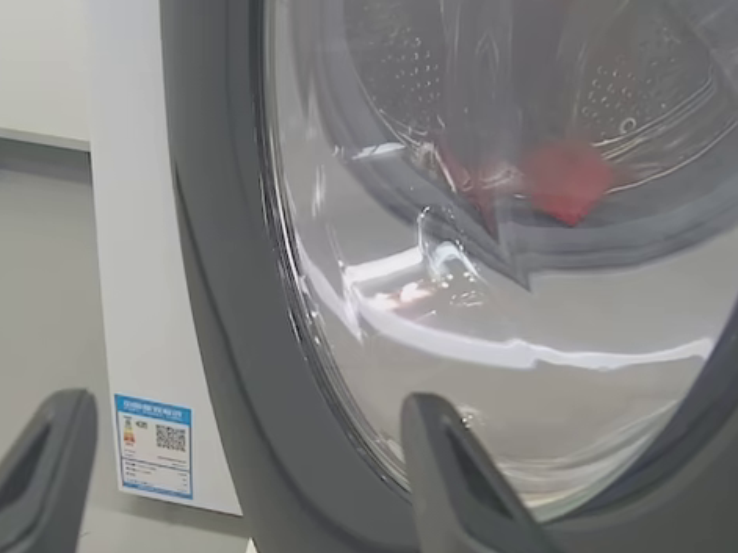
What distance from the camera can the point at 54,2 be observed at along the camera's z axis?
1.101 metres

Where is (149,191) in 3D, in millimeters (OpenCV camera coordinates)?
(-144, -54, 493)

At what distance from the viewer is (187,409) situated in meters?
0.581

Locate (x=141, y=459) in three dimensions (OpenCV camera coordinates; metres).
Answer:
(-0.191, 0.156, 0.614)

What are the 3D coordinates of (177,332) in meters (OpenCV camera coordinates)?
(-0.141, 0.043, 0.545)

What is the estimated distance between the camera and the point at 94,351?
85.2 cm

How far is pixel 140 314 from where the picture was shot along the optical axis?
0.543 meters

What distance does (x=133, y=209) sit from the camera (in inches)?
19.78

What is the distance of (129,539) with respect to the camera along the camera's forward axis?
629 millimetres

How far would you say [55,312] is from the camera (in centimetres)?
91.0

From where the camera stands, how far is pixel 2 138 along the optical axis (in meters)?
1.218

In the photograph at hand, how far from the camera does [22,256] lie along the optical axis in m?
1.024
